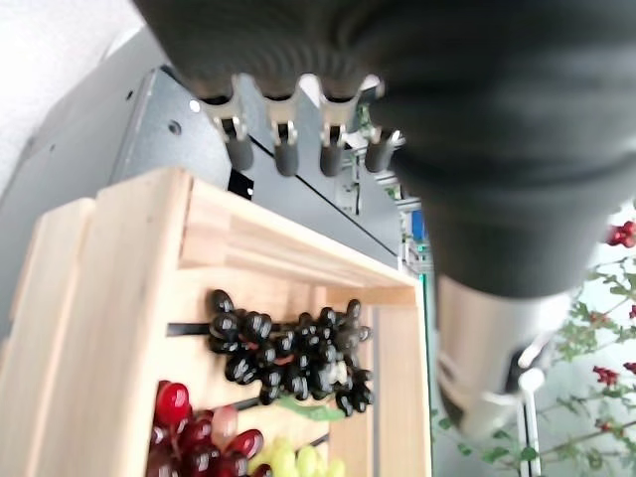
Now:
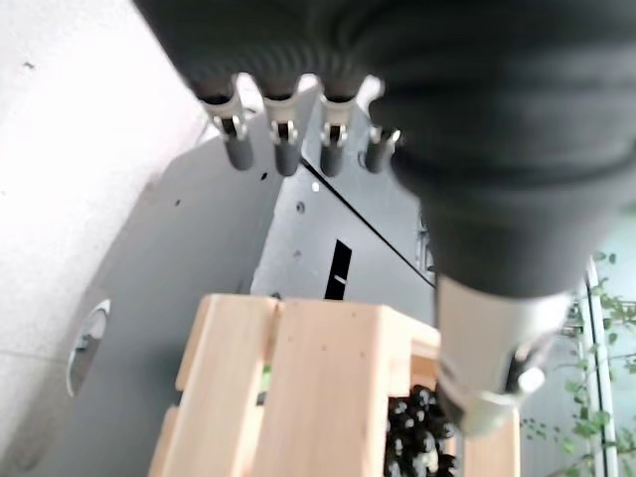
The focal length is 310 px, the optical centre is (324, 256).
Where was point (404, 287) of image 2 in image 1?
[323, 223]
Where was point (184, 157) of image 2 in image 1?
[62, 100]
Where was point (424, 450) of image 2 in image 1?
[328, 361]
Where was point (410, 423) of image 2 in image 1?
[315, 340]
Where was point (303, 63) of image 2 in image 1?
on the gripper
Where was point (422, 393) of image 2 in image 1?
[330, 314]
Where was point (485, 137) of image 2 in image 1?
on the gripper
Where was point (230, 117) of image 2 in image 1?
on the gripper
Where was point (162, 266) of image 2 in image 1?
[35, 217]
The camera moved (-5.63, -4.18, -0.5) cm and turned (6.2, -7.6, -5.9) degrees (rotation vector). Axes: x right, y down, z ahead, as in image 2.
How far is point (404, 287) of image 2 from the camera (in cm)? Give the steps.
In image 1: (323, 223)
Lens distortion: small
Corrected for the turn = (323, 223) rotated by (-6.2, 7.6, 5.9) degrees = (366, 259)
Disparity in x = 366 − 404 = -38 px
Pixels from centre = 366 − 324 = 42 px
Depth = (focal length × move right − pixels from centre × move ahead) ÷ disparity = (310 × (-5.63) − 42 × (-0.5)) ÷ (-38) = (-1745.3 − (-21)) ÷ (-38) = -1724.3 ÷ (-38) = 45.4 cm
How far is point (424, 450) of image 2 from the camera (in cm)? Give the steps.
In image 1: (328, 361)
Lens distortion: small
Corrected for the turn = (328, 361) rotated by (-6.2, 7.6, 5.9) degrees = (357, 403)
Disparity in x = 357 − 424 = -67 px
Pixels from centre = 357 − 324 = 33 px
Depth = (focal length × move right − pixels from centre × move ahead) ÷ disparity = (310 × (-5.63) − 33 × (-0.5)) ÷ (-67) = (-1745.3 − (-16.5)) ÷ (-67) = -1728.8 ÷ (-67) = 25.8 cm
